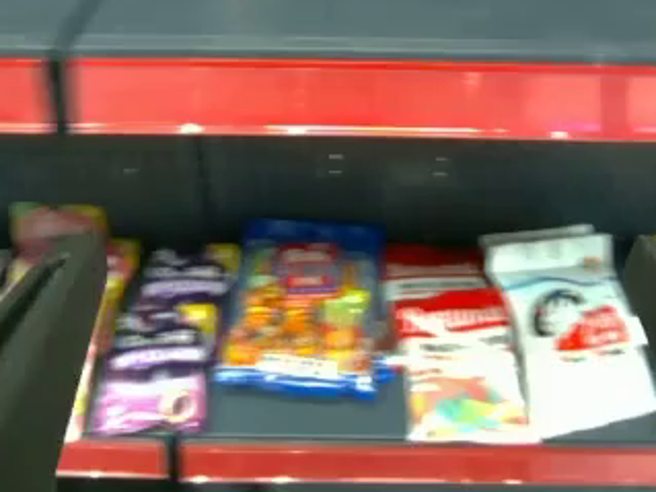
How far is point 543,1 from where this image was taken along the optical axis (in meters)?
0.417

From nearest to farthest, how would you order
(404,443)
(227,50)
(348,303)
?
(227,50) < (404,443) < (348,303)

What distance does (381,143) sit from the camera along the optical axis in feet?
2.475

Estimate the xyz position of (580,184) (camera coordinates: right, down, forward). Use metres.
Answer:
(0.293, -0.070, 0.791)

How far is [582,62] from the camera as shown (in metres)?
0.367

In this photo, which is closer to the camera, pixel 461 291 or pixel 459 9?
pixel 459 9

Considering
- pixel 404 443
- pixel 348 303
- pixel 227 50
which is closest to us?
pixel 227 50

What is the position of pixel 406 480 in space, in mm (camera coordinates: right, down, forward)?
(77, 231, 650)

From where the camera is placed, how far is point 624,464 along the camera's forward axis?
2.135 ft

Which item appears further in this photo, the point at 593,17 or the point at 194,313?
the point at 194,313

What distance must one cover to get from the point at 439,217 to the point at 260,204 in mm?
216

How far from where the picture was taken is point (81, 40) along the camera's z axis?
37.2 centimetres

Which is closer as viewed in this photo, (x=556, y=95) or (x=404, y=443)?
(x=556, y=95)

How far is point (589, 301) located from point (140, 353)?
0.476 metres

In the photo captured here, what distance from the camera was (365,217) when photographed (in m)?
0.821

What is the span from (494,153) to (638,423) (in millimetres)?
320

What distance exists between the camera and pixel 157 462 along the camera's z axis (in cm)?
63.8

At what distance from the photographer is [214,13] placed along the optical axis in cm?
39.9

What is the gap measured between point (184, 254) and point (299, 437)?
27.6 centimetres

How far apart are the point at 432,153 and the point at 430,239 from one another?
0.127 metres

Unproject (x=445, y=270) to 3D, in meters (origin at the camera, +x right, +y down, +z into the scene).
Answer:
(0.133, 0.030, 0.767)

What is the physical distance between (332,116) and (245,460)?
39.0 cm

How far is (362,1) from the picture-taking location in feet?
1.359
